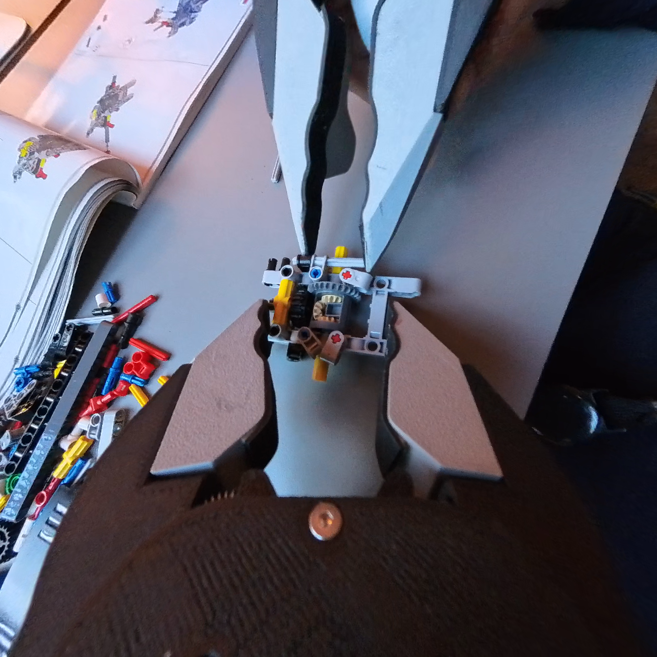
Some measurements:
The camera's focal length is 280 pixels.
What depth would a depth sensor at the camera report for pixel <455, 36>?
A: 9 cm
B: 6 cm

A

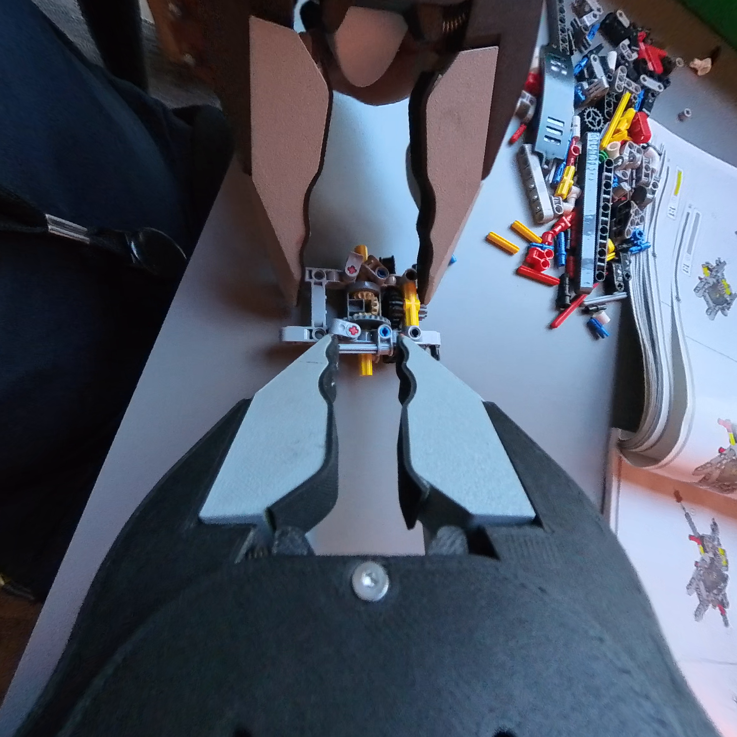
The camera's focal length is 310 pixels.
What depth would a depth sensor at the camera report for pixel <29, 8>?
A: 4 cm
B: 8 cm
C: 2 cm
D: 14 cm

D

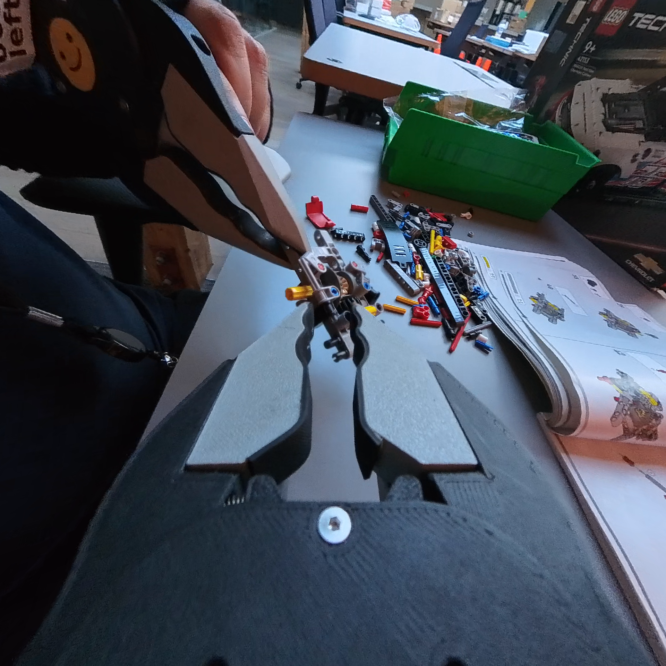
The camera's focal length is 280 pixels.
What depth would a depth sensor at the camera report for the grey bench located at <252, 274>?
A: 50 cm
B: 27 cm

B

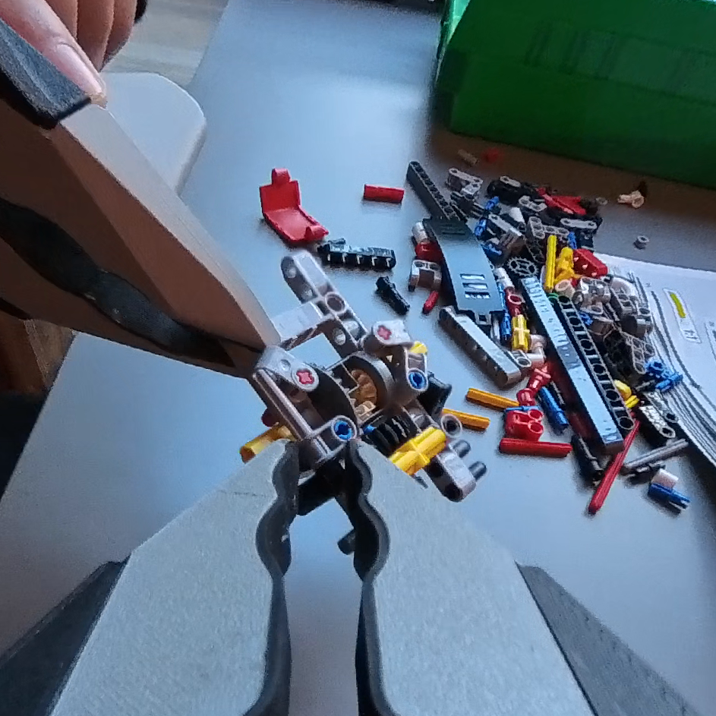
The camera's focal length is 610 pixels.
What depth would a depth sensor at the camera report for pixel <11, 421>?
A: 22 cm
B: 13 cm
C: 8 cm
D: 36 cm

D

